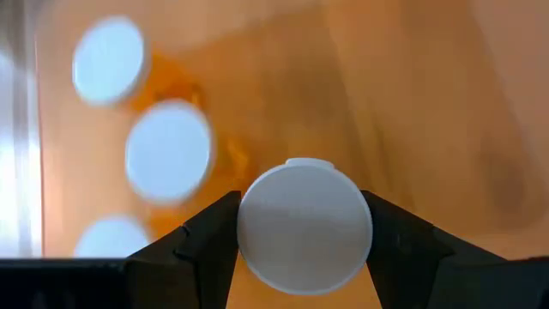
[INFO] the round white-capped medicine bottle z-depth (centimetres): 9
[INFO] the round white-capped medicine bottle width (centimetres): 4
